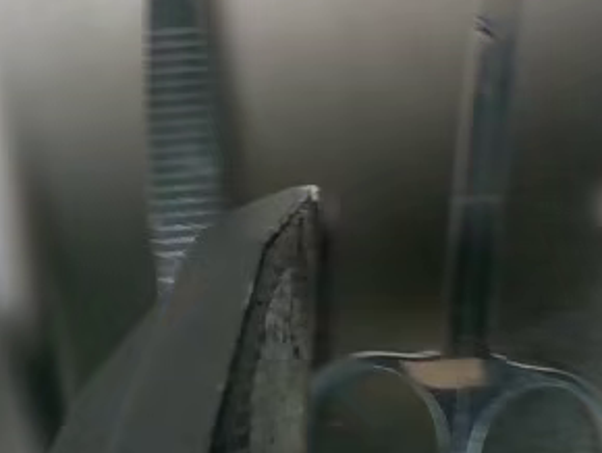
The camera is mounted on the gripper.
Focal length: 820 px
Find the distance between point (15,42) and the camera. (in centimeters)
around 12.2 cm
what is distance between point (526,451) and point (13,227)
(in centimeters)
around 7.5 cm
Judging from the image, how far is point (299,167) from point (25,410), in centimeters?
around 4.6 cm
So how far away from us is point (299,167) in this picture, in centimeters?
around 11.7 cm
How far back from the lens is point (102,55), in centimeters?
around 11.9 cm
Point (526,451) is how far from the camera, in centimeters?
around 10.9 cm
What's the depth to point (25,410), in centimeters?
around 10.7 cm
